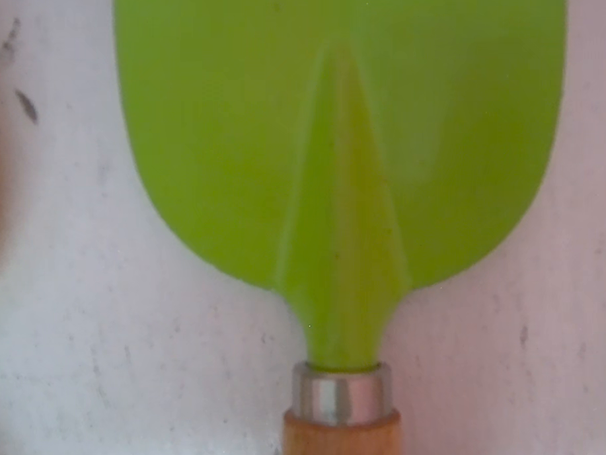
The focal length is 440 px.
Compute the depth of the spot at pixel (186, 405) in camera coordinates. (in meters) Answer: 0.09 m
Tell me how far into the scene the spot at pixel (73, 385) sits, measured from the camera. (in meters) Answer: 0.10 m
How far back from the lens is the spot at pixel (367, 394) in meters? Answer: 0.07 m
